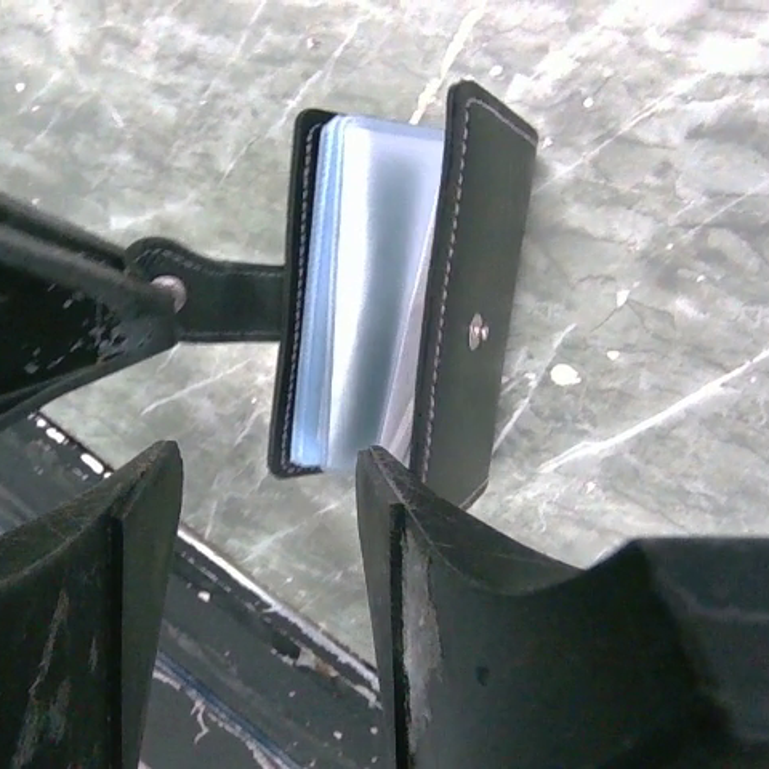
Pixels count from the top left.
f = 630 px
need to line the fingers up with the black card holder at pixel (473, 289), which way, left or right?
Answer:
Right.
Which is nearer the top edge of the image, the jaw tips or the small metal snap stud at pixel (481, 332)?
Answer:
The small metal snap stud at pixel (481, 332).
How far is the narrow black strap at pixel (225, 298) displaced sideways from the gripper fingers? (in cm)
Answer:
1.3 cm left.
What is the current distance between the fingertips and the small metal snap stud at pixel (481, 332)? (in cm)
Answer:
6.2 cm.
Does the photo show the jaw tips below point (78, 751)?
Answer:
No.
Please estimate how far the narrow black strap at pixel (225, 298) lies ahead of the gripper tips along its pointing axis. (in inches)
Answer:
1.1 in.
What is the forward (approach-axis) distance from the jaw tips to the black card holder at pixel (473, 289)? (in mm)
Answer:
35 mm.
